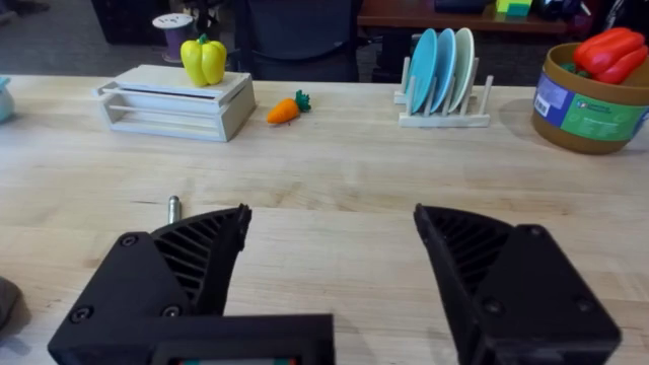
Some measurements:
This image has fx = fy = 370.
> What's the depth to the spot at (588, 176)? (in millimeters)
444 millimeters
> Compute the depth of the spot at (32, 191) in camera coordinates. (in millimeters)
430 millimeters
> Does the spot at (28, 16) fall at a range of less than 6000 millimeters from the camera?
yes
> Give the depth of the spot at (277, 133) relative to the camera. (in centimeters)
52.1 centimeters
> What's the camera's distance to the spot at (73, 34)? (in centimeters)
336.6 centimeters
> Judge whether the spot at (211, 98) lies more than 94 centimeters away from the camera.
no
